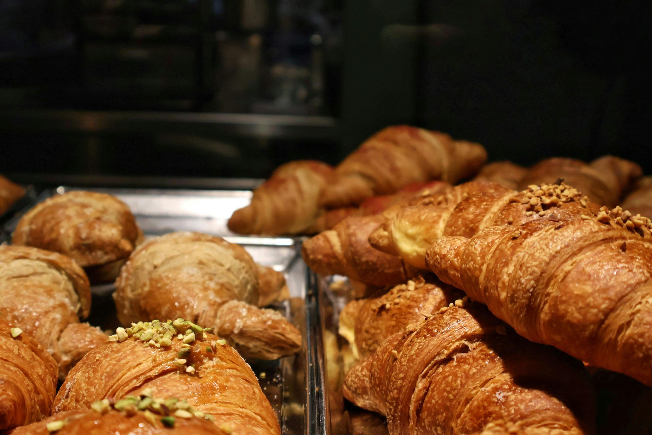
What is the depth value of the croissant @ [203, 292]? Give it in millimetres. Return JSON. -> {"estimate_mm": 549}
